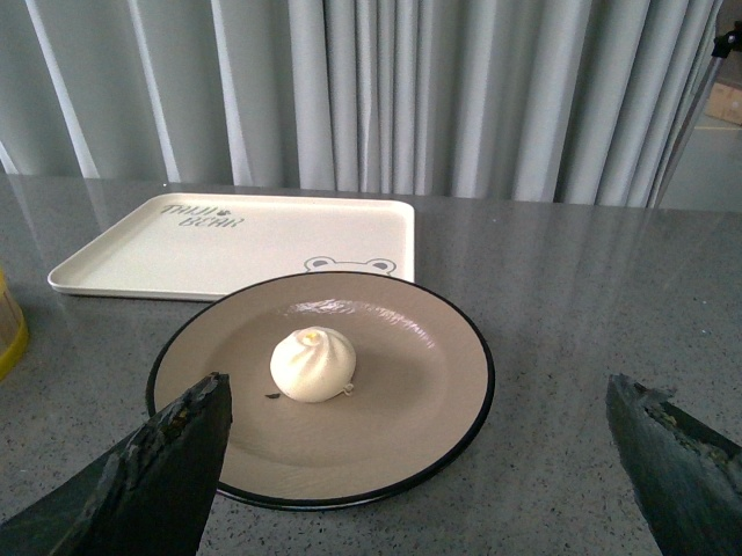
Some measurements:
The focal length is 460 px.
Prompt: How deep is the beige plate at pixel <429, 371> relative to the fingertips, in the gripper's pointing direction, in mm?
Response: about 176 mm

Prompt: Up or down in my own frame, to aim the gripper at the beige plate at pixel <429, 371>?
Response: down

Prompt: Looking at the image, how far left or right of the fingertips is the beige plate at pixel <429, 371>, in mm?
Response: 33 mm right

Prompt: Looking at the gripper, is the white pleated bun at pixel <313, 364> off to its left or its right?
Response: left

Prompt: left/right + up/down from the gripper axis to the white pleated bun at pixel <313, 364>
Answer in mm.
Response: 46 mm left, then 124 mm down

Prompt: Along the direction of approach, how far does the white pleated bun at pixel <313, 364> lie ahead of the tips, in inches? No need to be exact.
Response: about 6 in

